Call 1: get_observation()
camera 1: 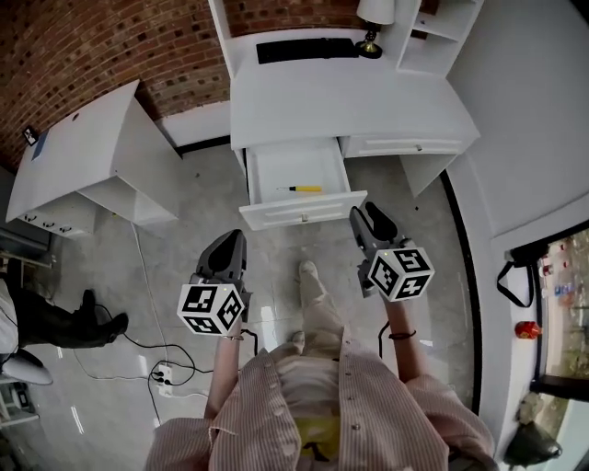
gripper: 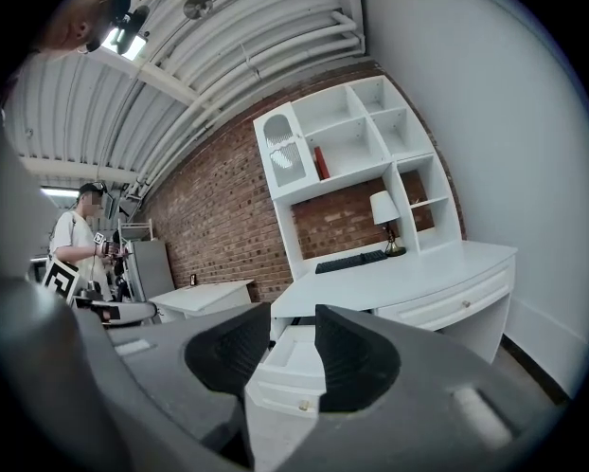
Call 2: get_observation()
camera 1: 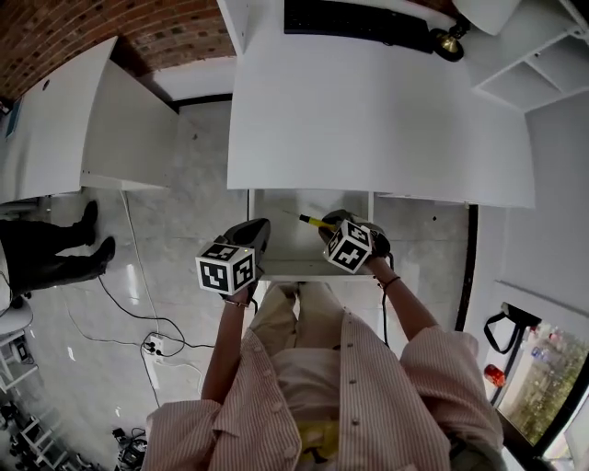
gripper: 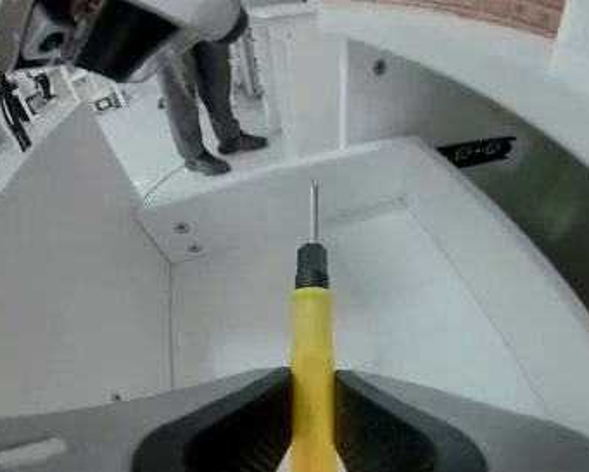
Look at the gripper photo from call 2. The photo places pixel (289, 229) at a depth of 0.29 m.
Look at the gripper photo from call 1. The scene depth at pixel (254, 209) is 1.25 m.
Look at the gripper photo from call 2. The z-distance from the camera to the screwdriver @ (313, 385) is 0.10 m.
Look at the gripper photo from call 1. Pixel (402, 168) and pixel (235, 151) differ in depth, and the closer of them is pixel (402, 168).
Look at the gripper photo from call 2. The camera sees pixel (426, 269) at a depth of 0.24 m.
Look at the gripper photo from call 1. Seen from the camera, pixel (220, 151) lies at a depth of 1.37 m.
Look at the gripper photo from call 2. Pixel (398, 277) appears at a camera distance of 0.24 m.
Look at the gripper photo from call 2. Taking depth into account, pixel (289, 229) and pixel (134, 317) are 0.17 m apart.
